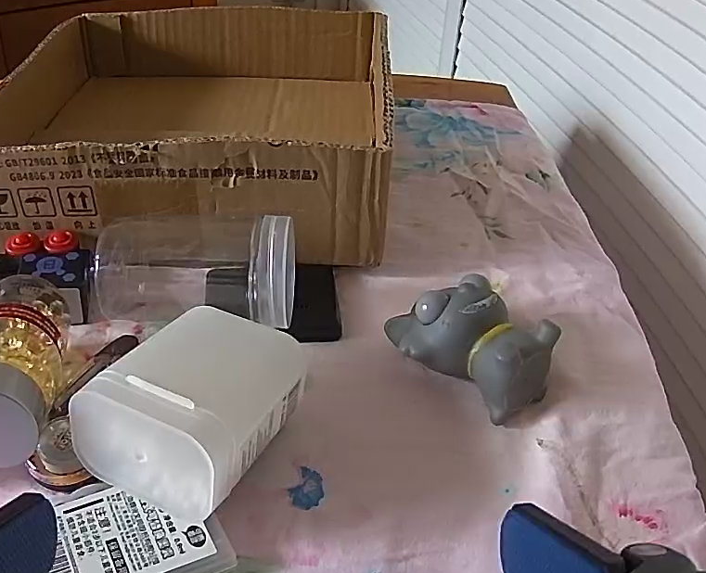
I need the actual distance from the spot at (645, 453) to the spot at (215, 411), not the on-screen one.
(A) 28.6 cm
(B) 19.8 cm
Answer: B
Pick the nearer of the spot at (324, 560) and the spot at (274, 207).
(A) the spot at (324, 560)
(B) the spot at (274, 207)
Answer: A
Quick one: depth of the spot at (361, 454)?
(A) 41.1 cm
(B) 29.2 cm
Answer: B
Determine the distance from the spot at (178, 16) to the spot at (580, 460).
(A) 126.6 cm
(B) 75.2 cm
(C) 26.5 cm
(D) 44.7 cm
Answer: D
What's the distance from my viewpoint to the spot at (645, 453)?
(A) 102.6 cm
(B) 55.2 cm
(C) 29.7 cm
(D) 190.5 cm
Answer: C
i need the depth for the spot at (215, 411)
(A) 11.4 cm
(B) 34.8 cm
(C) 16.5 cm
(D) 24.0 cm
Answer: D
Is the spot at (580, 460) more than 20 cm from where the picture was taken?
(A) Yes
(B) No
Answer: A
